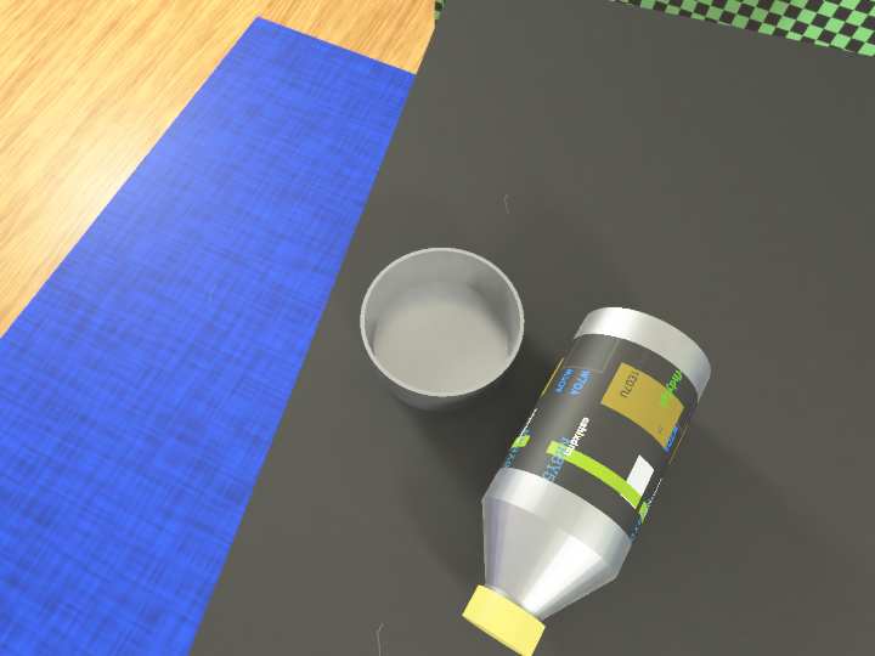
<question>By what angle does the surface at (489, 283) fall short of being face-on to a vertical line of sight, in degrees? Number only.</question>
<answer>85</answer>
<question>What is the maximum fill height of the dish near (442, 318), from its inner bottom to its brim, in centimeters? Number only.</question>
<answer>3</answer>
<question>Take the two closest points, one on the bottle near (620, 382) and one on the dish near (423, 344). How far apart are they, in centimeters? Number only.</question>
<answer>2</answer>
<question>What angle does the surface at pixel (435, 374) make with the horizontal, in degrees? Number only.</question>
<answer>0</answer>
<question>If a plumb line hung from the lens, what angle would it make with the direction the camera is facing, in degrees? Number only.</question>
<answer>24</answer>
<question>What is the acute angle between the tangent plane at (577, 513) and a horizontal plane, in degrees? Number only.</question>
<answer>6</answer>
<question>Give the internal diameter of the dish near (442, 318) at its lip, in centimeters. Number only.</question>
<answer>7</answer>
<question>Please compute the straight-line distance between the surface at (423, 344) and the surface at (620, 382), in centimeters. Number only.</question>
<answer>11</answer>
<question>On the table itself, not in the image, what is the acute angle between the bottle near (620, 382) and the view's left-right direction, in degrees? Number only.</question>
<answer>59</answer>
